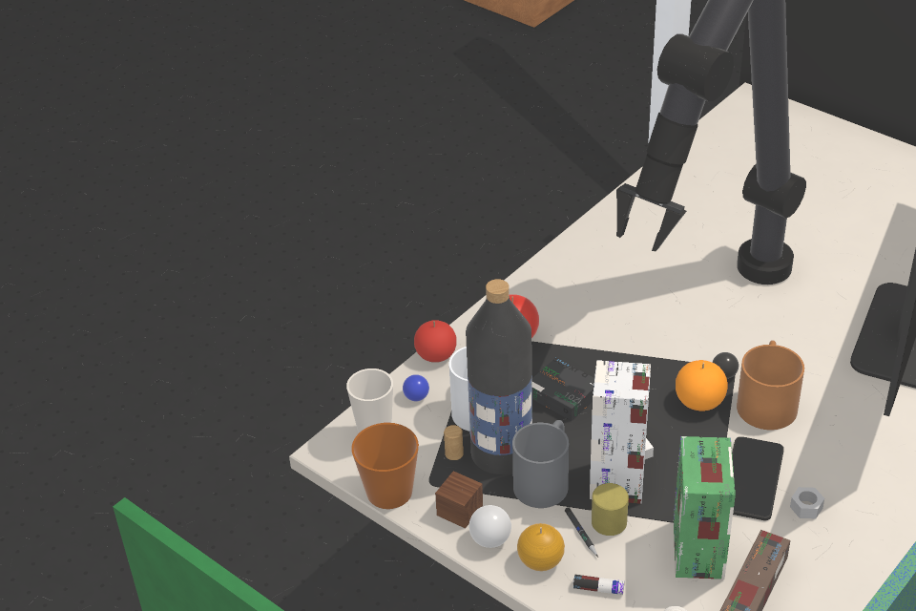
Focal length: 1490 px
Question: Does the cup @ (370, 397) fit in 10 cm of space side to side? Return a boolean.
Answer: true

